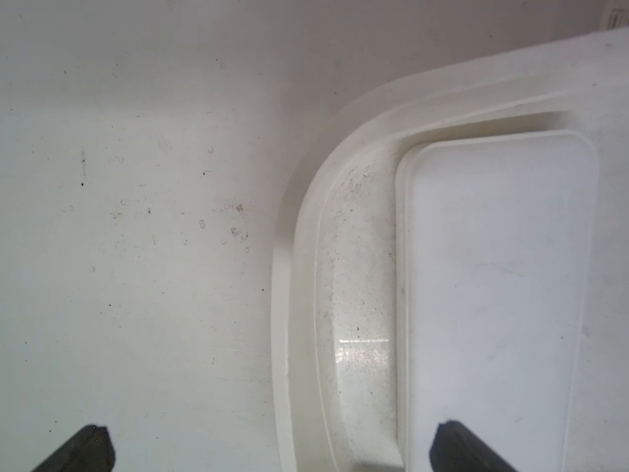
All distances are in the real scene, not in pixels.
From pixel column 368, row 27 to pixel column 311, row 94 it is 4.4cm.
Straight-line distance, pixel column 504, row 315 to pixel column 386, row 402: 9.5cm.
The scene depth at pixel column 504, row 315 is 19.7cm.
